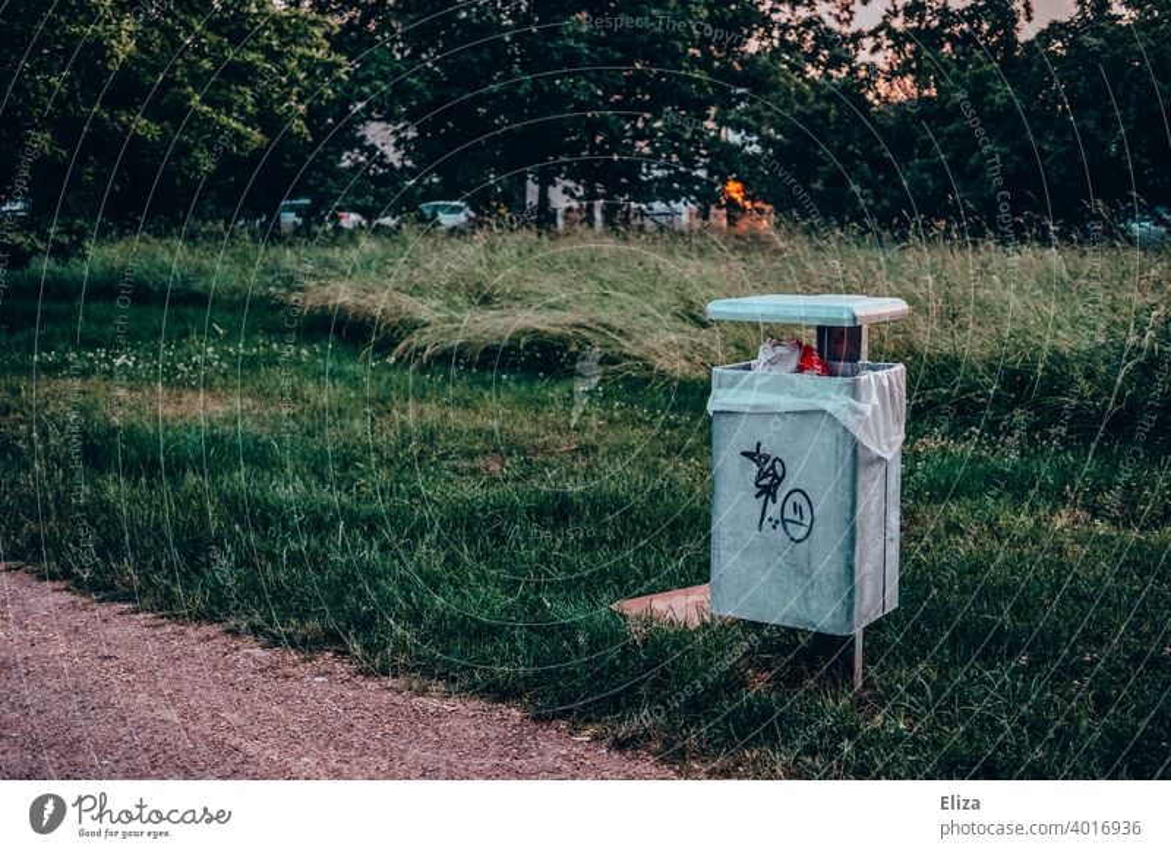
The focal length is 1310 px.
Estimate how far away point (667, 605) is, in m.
4.980
